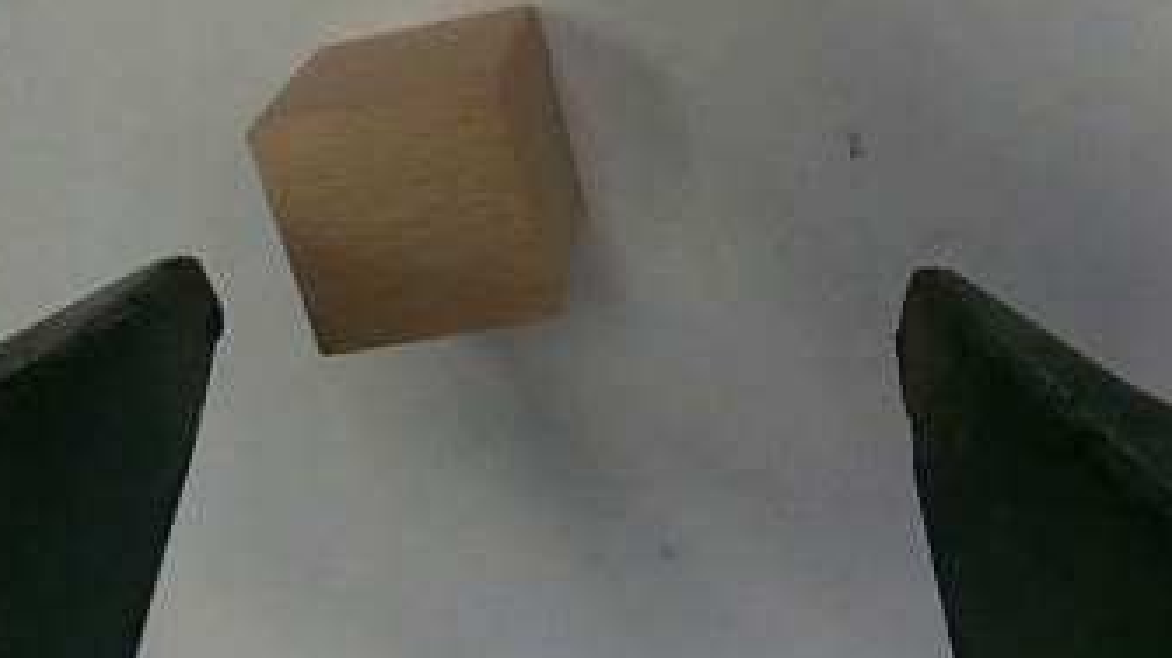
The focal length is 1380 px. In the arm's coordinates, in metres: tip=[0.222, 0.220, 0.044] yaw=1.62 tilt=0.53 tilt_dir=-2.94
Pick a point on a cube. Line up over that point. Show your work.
Cube: pixel (421, 180)
Where the gripper would land: (555, 275)
Gap right in the picture ≈ -0.015 m
Gap up in the picture ≈ 0.011 m
Picture right, in the arm's axes = (cos(yaw), sin(yaw)) = (cos(1.62), sin(1.62)) = (-0.049, 0.999)
Picture up, in the arm's axes = (-sin(yaw), cos(yaw)) = (-0.999, -0.049)
Move = gap right · picture right + gap up · picture up = -0.015 · (-0.049, 0.999) + 0.011 · (-0.999, -0.049) = (-0.010, -0.016) m
Target = tip + move = (0.222, 0.220) + (-0.010, -0.016) = (0.212, 0.204) m
Length of the move = √((-0.010)² + (-0.016)²) = 0.019 m
Lined up already (within 0.02 m)? 0.019 < 0.02, so yes
